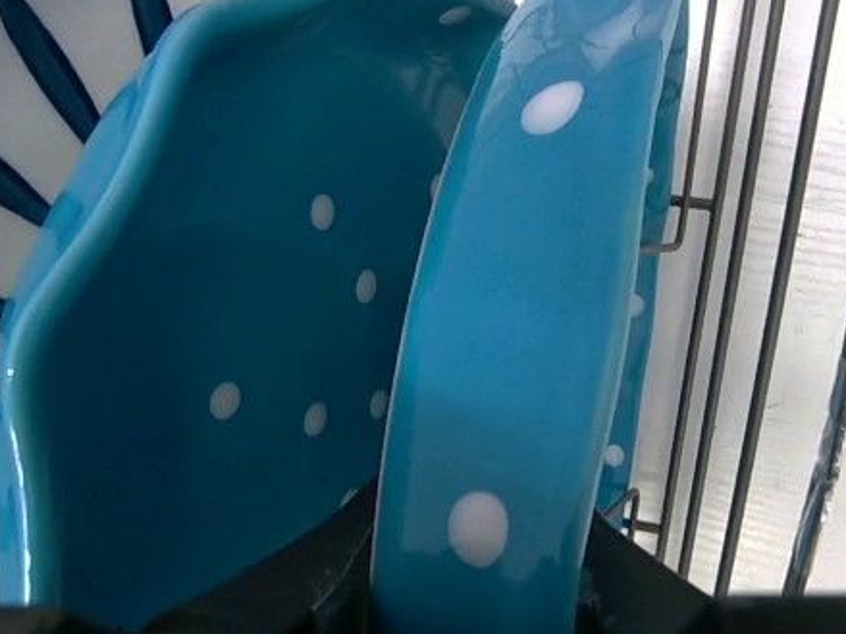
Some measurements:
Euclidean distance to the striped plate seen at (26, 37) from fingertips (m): 0.111
